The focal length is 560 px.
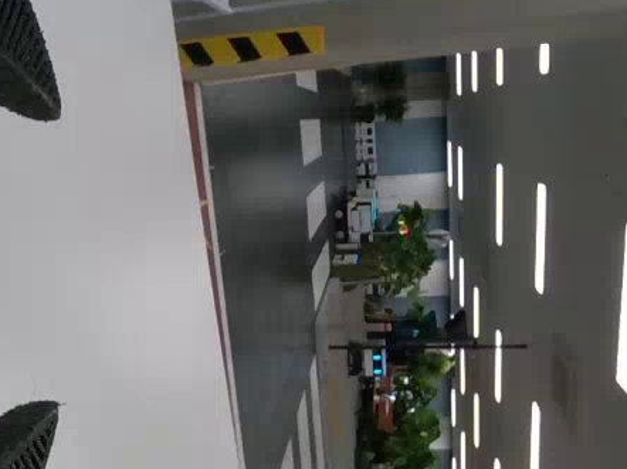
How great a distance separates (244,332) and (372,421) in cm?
660.2

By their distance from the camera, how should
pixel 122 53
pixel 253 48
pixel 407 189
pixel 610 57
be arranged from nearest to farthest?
pixel 122 53 < pixel 253 48 < pixel 610 57 < pixel 407 189

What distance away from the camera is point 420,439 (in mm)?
9542

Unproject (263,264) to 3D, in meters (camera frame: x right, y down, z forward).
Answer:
(-0.409, 0.243, 4.482)

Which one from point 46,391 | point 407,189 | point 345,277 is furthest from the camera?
point 407,189

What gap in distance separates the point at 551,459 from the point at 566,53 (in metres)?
4.201

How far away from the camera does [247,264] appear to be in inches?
159.22

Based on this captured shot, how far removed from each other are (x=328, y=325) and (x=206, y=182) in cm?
489.0

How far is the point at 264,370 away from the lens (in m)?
4.387

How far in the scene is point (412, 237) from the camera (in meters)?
9.850

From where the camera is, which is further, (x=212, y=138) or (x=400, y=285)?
(x=400, y=285)

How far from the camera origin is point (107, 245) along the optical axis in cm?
41.4

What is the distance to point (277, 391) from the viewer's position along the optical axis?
4789 mm

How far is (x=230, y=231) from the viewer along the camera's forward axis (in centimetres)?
368.3

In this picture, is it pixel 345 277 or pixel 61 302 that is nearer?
pixel 61 302

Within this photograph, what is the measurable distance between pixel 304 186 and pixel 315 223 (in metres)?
0.870

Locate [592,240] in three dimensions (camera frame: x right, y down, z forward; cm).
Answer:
(237.4, 5.3, 487.7)

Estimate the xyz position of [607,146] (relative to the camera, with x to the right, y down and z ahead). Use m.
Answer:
(2.295, -0.684, 4.500)

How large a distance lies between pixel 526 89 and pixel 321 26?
541.8 centimetres

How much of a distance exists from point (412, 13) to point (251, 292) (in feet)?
8.448

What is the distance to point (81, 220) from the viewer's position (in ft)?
1.255

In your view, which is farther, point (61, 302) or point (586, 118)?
point (586, 118)

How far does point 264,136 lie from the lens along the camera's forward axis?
15.650 feet
